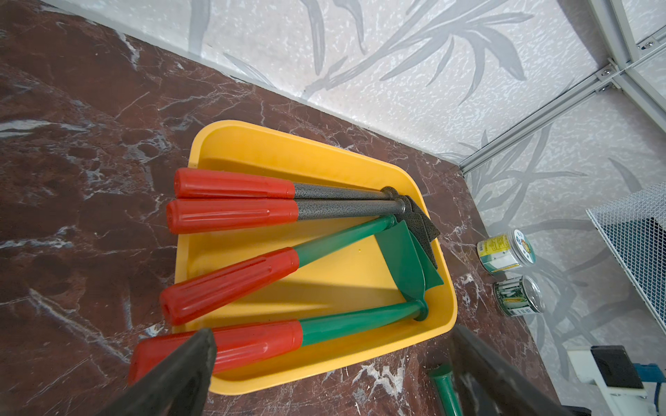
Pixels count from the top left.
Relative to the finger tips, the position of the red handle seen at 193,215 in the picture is higher.
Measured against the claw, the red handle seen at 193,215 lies left.
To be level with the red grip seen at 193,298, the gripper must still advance 2.0 in.
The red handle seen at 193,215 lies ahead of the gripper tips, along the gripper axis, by 3.7 in.
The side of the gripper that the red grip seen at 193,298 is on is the left.
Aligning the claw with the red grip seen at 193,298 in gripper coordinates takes 3.7 in to the left and 1.3 in down.
